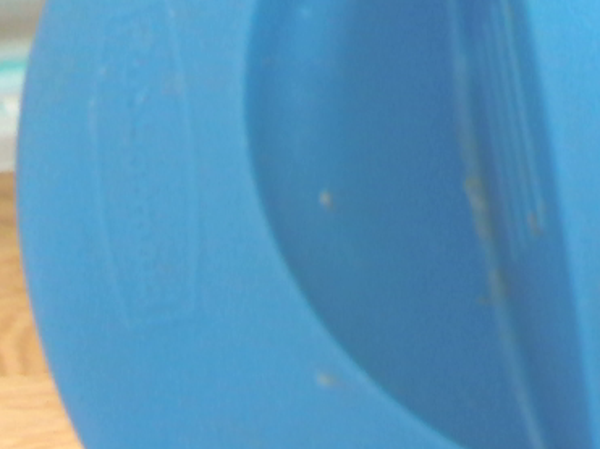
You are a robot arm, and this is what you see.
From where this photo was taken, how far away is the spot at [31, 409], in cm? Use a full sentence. Looking through the camera, the spot at [31, 409] is about 36.5 centimetres away.
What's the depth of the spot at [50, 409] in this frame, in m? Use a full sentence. The camera sees the spot at [50, 409] at a depth of 0.365 metres.
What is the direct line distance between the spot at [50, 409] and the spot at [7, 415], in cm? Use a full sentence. The direct distance between the spot at [50, 409] and the spot at [7, 415] works out to 1.6 centimetres.
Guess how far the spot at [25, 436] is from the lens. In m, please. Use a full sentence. The range from the camera to the spot at [25, 436] is 0.362 metres.
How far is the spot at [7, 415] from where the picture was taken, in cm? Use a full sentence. From the lens, the spot at [7, 415] is about 36.5 centimetres away.
